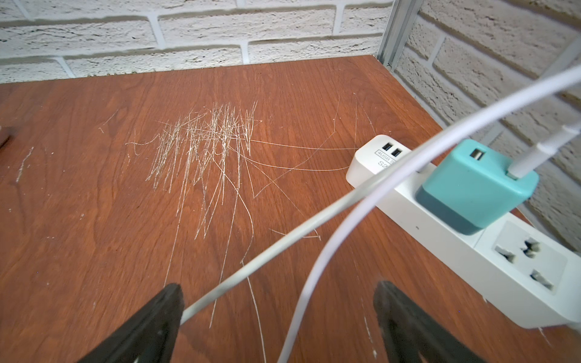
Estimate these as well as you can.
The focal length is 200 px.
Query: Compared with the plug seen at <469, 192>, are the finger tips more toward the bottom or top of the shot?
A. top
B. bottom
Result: B
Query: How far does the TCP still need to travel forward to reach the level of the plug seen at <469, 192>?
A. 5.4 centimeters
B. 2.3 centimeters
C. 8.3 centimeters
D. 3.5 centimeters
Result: A
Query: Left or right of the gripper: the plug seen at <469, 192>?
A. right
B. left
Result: A
